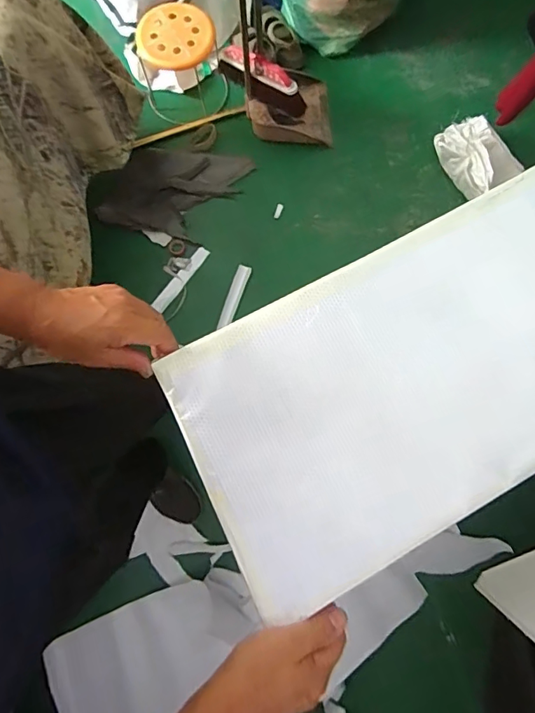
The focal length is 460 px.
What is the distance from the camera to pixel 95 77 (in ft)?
3.435

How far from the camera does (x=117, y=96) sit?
1.183 m

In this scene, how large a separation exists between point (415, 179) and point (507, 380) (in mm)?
1163

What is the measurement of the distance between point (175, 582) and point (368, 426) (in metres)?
1.054

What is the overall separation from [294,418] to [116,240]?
3.885 feet

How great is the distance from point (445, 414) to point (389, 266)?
16.4cm

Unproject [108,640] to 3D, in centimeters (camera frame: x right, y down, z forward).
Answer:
(-38.2, 66.4, 120.4)

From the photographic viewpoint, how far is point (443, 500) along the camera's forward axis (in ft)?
1.493

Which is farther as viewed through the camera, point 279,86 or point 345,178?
point 345,178

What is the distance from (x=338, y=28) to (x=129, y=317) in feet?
5.121

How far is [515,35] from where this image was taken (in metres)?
1.584

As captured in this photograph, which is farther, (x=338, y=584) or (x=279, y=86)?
(x=279, y=86)

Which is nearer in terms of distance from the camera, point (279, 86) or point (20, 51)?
point (20, 51)

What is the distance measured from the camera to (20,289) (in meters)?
0.424

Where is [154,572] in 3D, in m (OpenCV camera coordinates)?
(-0.306, 0.562, 1.330)

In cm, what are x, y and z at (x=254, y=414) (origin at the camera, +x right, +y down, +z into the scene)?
(-1.4, 5.2, 47.6)

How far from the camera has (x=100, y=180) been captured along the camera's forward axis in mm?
1481

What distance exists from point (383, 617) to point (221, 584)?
44.0cm

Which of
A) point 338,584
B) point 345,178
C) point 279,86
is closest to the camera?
point 338,584

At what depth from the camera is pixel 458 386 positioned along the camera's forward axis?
1.600ft

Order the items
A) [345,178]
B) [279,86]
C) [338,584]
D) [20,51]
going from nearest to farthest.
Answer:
[338,584]
[20,51]
[279,86]
[345,178]

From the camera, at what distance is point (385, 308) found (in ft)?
1.602

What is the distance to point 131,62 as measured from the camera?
5.144ft
